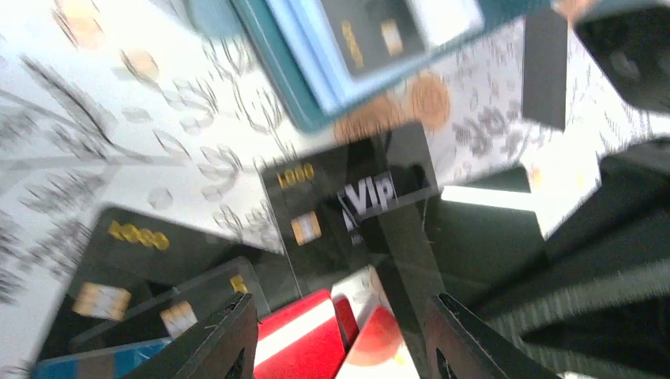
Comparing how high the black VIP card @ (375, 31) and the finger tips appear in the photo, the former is higher.
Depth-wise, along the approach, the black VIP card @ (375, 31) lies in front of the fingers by 7.7 cm.
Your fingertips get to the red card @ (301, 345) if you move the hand 1.5 cm left, 3.6 cm down and 1.9 cm forward.
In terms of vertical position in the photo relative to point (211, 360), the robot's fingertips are further up.
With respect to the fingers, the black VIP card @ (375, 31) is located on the right.
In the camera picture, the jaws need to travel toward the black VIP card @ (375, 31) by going up.
